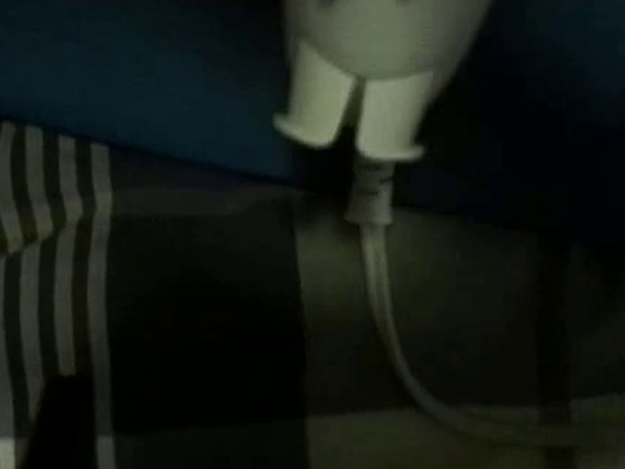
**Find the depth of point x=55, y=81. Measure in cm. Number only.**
31.4

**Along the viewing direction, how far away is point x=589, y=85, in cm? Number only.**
31.2

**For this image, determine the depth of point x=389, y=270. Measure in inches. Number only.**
12.5

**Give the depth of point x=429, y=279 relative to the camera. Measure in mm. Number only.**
318

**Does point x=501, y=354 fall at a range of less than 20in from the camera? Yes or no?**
yes

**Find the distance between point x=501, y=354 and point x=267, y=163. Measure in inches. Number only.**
3.5

